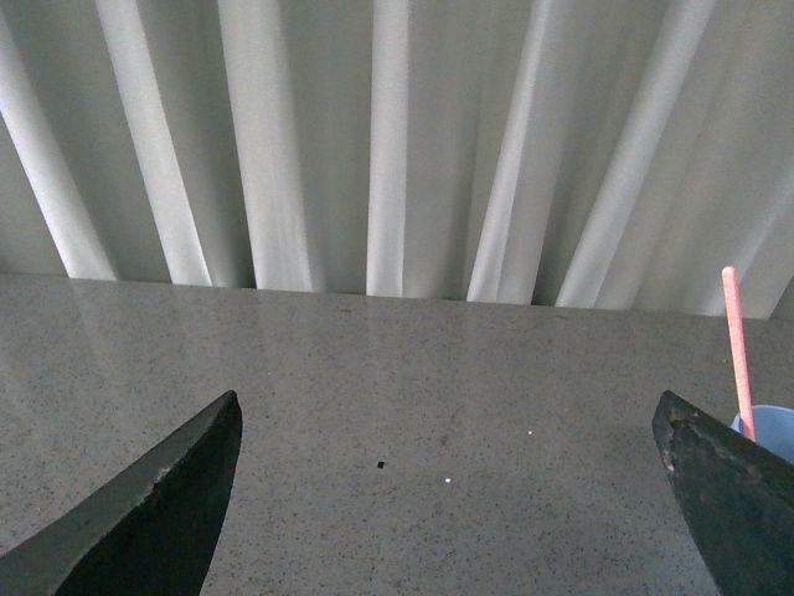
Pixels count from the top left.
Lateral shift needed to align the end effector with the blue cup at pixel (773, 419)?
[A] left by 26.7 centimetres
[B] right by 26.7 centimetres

[B] right by 26.7 centimetres

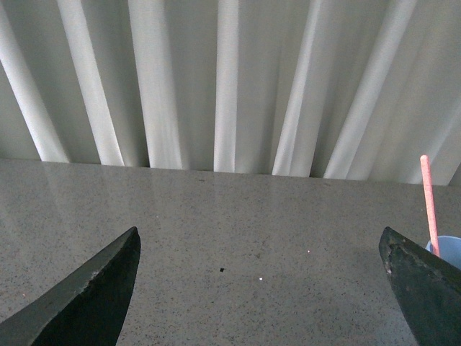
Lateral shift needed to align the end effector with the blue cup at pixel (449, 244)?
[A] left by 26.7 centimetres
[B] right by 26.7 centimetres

[B] right by 26.7 centimetres

